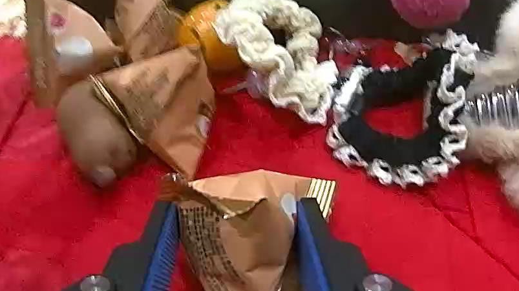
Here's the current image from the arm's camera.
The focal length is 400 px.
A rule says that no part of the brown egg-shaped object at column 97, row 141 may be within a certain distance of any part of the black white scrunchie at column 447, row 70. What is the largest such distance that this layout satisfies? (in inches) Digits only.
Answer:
3
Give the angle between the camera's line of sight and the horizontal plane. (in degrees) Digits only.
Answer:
52
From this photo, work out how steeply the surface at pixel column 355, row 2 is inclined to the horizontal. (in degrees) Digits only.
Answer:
90
